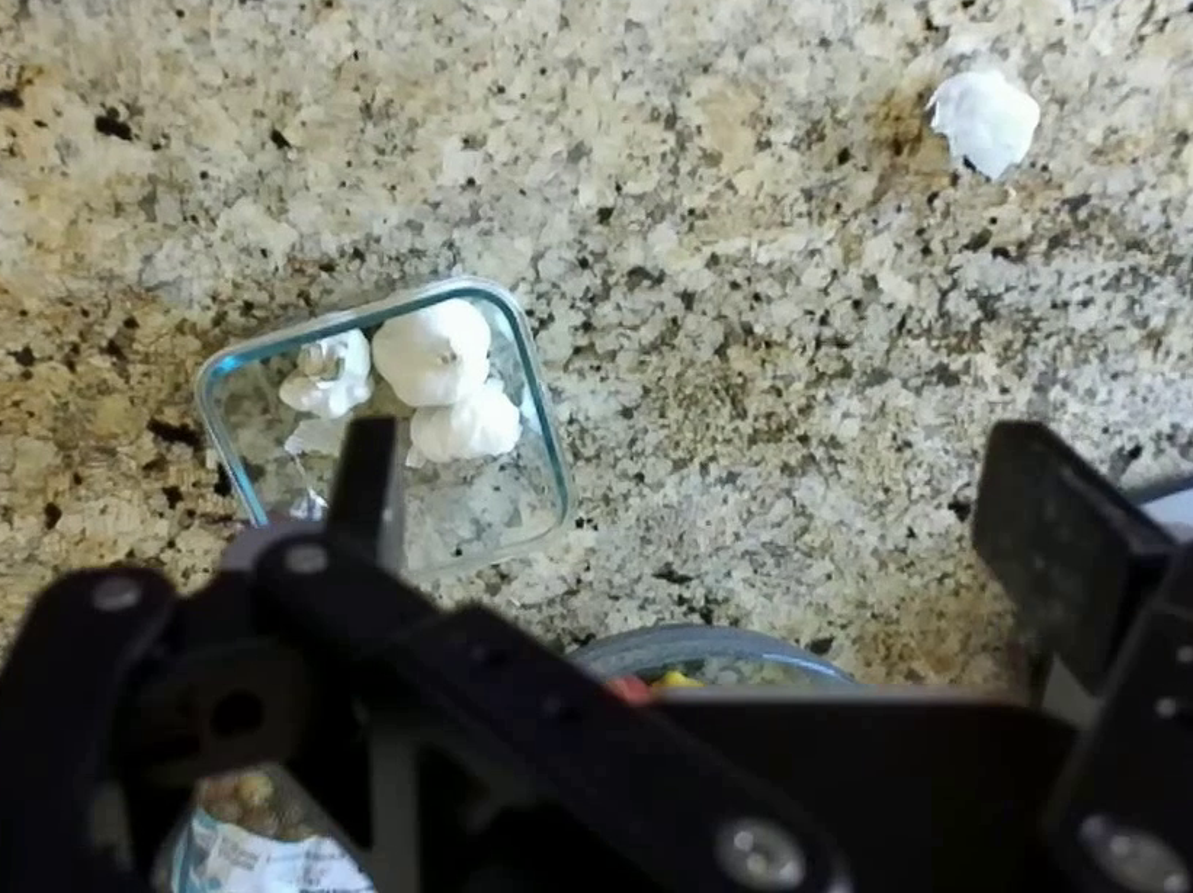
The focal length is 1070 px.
**Question:** Do you have the speckled granite countertop in sight? True or false?
**Answer:** true

**Question:** Point to any white papery scrap, then give the depth in inches. Write 'not visible' for anything that's not in the picture.
**Answer:** (987, 122), 21.4 in

